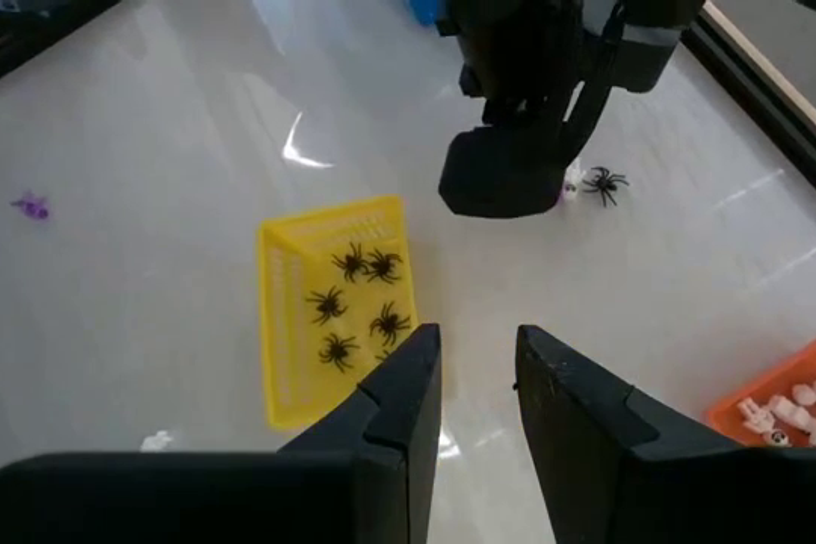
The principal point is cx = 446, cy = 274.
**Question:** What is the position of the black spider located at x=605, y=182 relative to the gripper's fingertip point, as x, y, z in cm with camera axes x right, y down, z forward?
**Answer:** (11.7, -8.7, 27.4)

